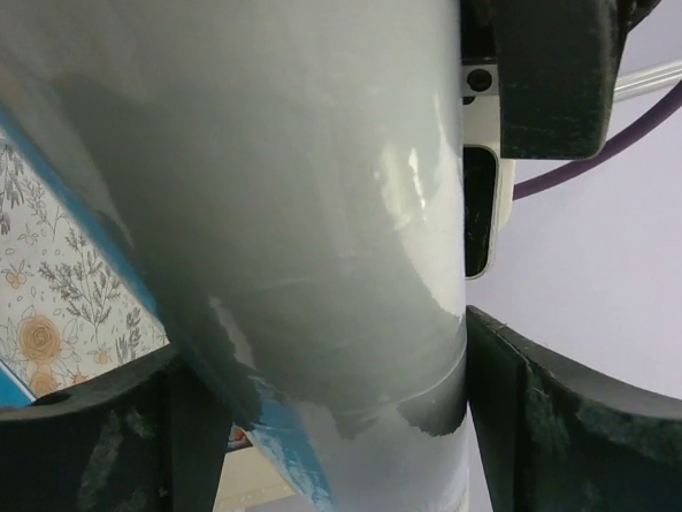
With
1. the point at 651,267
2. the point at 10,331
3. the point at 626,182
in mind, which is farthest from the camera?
the point at 626,182

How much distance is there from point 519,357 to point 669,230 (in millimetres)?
698

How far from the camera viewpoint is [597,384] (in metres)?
0.079

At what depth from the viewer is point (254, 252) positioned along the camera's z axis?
0.215 ft

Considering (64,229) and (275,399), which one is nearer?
(275,399)

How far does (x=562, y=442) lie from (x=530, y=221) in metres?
0.680

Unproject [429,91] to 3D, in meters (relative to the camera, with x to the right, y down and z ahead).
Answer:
(0.012, -0.022, 0.061)

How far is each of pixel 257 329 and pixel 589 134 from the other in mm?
74

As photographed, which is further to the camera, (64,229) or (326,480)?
(64,229)

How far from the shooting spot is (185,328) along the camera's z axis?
3.10 inches

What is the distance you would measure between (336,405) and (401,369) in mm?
15

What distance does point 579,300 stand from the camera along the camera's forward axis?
628 millimetres

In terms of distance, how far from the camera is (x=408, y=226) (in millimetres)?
69

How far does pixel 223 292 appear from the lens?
0.070 metres

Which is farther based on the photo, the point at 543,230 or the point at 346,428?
the point at 543,230

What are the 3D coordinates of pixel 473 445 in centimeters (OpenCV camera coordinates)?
(17.2, 24.6, 57.5)

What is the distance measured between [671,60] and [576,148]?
83.8 cm

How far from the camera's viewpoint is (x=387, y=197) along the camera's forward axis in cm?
6.4

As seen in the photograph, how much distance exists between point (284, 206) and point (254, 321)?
22 mm

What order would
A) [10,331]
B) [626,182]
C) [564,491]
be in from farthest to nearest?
1. [626,182]
2. [10,331]
3. [564,491]

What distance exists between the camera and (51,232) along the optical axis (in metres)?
0.411

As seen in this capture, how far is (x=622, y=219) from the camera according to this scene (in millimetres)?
660

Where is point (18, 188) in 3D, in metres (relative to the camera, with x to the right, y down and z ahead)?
(-0.275, -0.058, 0.389)
